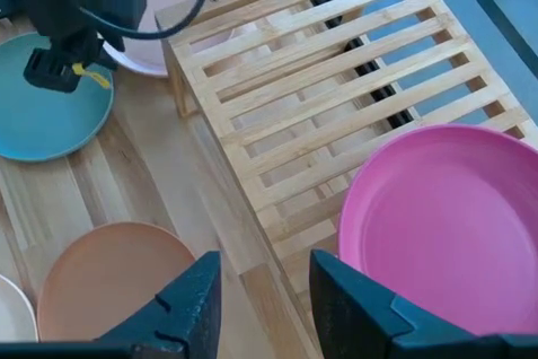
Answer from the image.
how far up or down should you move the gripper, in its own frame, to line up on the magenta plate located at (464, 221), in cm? 5.5 down
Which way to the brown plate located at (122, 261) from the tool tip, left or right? left
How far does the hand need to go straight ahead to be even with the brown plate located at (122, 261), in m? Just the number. 0.287
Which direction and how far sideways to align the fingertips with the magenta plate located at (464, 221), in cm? 16.7 right
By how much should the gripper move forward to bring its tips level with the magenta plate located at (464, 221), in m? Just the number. 0.162
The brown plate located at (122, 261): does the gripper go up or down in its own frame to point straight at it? down
